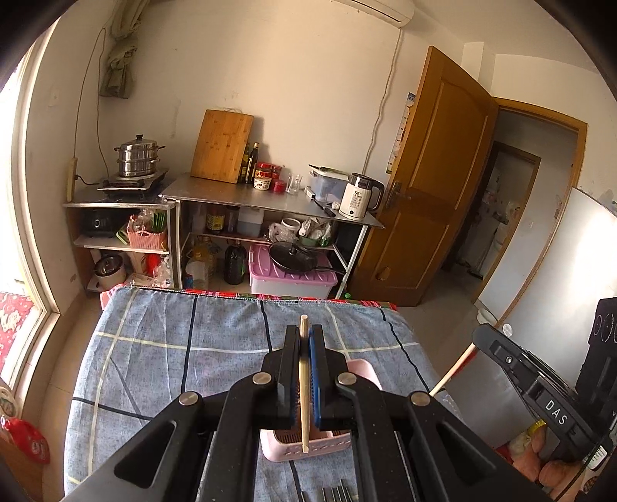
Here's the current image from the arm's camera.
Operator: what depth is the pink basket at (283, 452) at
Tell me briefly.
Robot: 0.25 m or so.
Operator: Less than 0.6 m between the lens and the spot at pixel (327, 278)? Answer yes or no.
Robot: No
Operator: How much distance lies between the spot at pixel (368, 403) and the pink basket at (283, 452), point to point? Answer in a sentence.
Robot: That's roughly 0.28 m.
